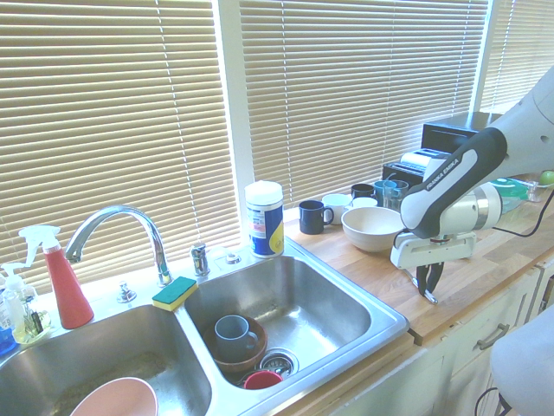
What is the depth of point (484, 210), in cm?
61.1
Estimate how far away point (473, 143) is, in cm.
49.9
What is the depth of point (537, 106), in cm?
43.2
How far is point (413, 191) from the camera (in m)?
0.633
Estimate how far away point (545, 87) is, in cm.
42.2
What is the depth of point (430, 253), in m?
0.778
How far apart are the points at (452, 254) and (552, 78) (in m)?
0.467
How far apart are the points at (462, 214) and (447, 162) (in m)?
0.116
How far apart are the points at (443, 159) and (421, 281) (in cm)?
30.1
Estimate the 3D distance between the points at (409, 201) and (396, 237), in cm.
14.7
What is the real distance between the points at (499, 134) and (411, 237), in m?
0.333
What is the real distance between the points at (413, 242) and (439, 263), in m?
0.108
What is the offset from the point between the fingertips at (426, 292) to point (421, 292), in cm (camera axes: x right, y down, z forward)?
-2.0, -0.4, -1.8
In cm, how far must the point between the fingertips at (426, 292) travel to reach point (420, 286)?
4.0
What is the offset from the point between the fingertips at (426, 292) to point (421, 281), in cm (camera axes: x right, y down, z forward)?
-2.7, -3.5, -3.4
